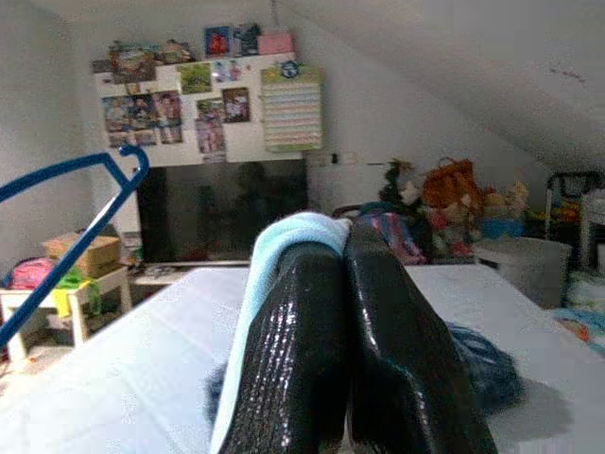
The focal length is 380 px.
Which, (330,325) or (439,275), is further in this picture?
(439,275)

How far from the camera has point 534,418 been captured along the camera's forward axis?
0.39 metres

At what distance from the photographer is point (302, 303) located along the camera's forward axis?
0.06 metres

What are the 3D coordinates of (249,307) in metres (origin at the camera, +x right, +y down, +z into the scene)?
(-0.012, 0.019, 0.089)

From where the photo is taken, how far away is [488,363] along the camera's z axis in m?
0.38

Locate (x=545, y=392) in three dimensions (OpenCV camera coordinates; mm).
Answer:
(270, 187, 424)

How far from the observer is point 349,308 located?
69mm

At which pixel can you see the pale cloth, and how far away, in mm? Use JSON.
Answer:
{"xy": [274, 255], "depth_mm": 88}

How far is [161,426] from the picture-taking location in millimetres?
410

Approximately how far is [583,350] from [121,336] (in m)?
0.69

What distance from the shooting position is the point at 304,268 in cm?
7.0

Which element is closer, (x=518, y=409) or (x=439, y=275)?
(x=518, y=409)

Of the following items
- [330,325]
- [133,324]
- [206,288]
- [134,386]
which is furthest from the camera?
[206,288]

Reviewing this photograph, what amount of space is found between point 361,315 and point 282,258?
1.07 inches

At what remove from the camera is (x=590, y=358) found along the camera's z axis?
1.595 feet

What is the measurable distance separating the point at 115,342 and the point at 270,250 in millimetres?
630

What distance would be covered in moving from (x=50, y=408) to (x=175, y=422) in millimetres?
165

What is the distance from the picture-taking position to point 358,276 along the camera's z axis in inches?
2.85
